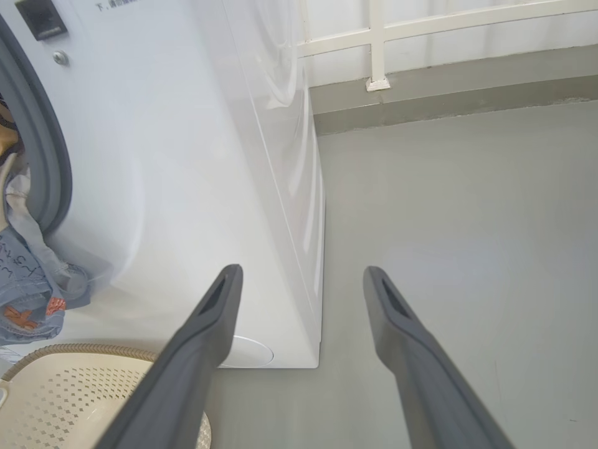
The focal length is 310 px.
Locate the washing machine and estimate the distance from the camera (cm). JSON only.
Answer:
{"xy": [175, 155], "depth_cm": 19.1}

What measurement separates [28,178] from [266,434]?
1.238 feet

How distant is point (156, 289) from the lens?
0.292m

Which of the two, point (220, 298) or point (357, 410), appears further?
point (357, 410)

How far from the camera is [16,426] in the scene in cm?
36.4

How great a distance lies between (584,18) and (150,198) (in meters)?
1.217

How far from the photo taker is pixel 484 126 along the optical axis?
807 mm

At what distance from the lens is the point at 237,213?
22.0 cm

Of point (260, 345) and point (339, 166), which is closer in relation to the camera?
point (260, 345)

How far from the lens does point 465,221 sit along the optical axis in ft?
1.881

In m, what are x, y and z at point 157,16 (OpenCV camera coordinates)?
(-0.067, -0.100, 0.141)

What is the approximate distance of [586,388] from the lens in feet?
1.104

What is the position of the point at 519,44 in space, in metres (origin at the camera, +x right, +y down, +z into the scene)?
(0.645, -0.526, 0.865)

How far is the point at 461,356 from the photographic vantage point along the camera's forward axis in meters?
0.396

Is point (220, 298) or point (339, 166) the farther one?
point (339, 166)

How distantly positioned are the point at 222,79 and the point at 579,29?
1.172 metres

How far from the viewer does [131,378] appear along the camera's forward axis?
14.60 inches

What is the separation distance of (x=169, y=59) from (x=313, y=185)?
0.372 meters
